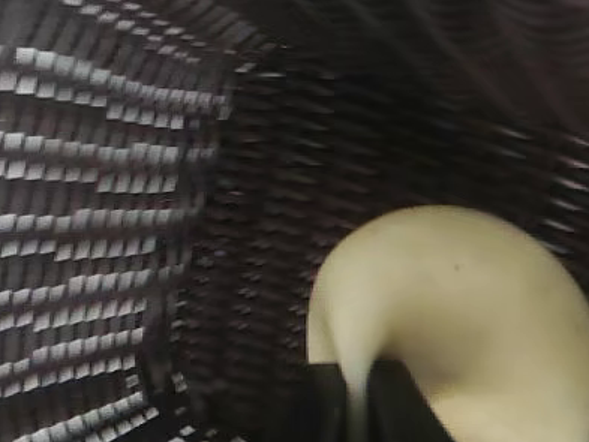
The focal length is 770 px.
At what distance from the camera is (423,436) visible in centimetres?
9.3

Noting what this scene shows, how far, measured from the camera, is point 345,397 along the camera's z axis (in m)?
0.106

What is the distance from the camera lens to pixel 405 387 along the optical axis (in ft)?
0.348

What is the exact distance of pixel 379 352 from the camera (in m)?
0.119
